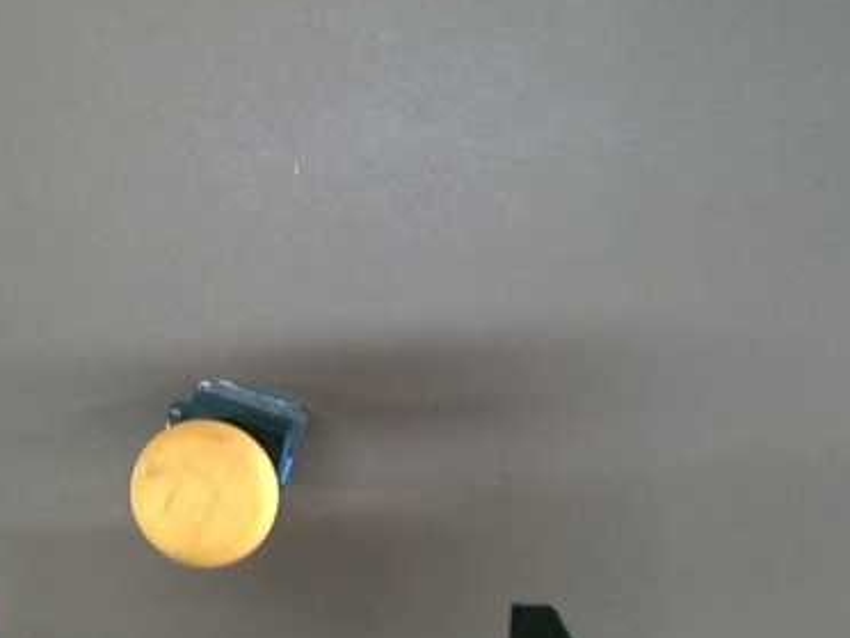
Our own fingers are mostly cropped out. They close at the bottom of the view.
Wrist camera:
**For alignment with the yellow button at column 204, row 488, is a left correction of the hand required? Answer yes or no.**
yes

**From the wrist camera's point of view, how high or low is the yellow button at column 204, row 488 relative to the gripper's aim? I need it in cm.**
0.5 up

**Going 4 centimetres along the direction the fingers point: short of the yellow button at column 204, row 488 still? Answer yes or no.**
yes

